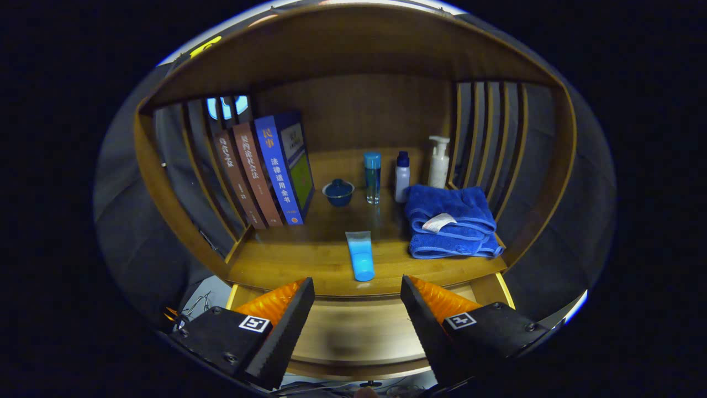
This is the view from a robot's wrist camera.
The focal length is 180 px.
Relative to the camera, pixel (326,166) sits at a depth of 18.8 in.
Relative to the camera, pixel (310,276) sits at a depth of 11.0 in.
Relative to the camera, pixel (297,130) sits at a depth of 14.3 in.
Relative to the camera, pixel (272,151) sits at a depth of 11.1 in.
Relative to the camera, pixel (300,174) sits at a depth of 15.4 in.
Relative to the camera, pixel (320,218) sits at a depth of 16.2 in.
